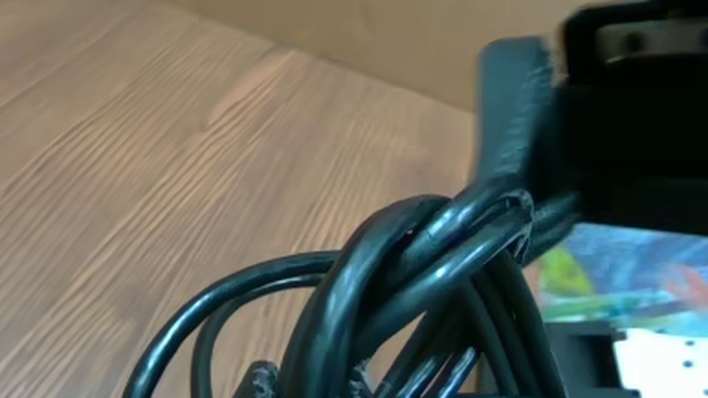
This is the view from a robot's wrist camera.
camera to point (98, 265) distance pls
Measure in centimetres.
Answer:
53.1 cm
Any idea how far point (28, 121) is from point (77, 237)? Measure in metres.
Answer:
0.185 m
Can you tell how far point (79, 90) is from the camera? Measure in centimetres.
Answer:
70.5 cm
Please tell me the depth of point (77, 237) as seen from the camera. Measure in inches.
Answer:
21.5 in
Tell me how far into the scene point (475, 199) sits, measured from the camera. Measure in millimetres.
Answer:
118 mm
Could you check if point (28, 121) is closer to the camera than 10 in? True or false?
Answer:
false
